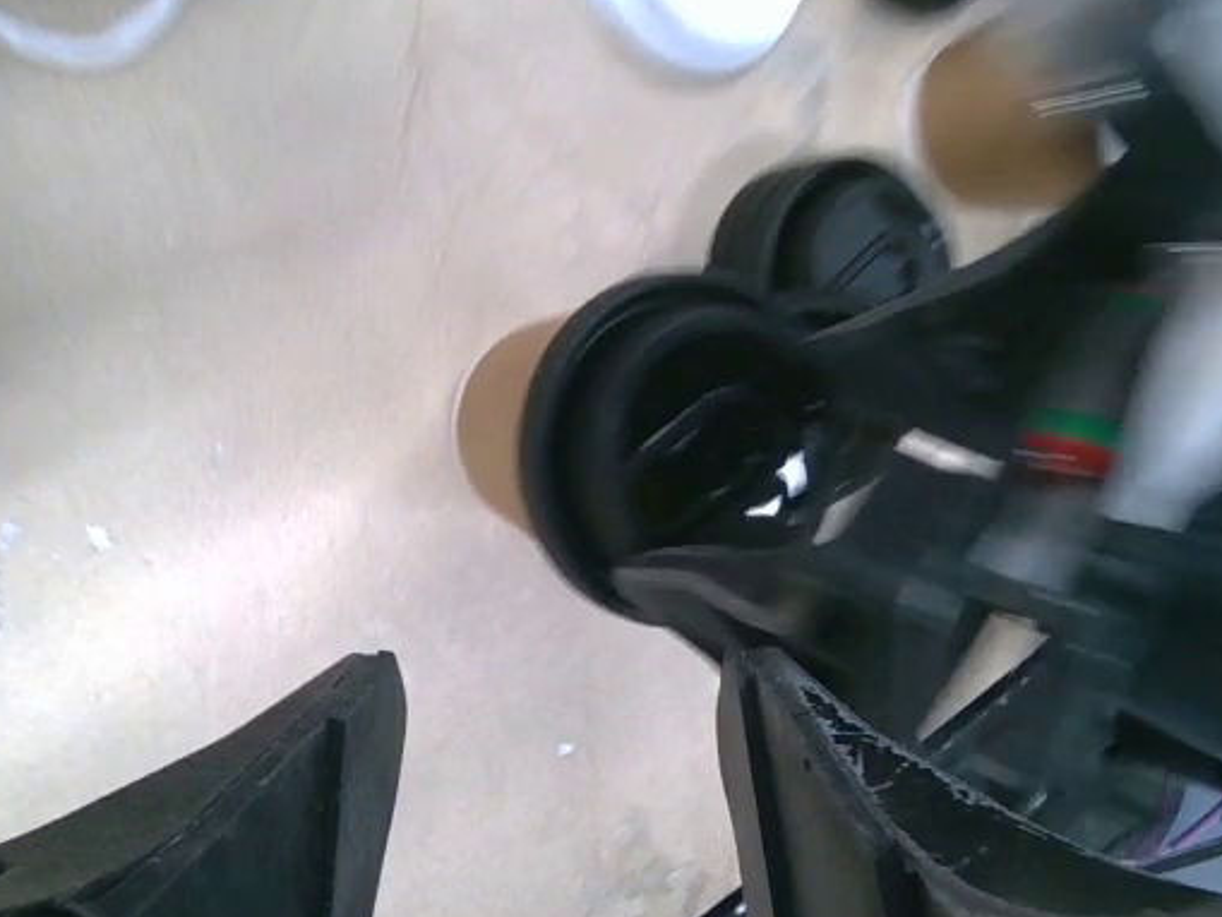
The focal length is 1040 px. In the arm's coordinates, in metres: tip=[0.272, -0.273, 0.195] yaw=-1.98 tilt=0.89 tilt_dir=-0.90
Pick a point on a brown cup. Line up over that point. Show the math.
Brown cup: at (488, 474)
Going straight down, the gripper lands at: (285, 541)
Offset right in the picture ≈ 0.058 m
Offset up in the picture ≈ 0.019 m
Picture right, in the arm's axes = (cos(yaw), sin(yaw)) = (cos(-1.98), sin(-1.98)) = (-0.398, -0.917)
Picture up, in the arm's axes = (-sin(yaw), cos(yaw)) = (0.917, -0.398)
Move = offset right * picture right + offset up * picture up = 0.058 * (-0.398, -0.917) + 0.019 * (0.917, -0.398) = (-0.006, -0.061) m
Target = tip + move = (0.272, -0.273) + (-0.006, -0.061) = (0.266, -0.334) m
Length of the move = sqrt((-0.006)^2 + (-0.061)^2) = 0.061 m
Lined up already (within 0.02 m)? 0.061 >= 0.02, so no
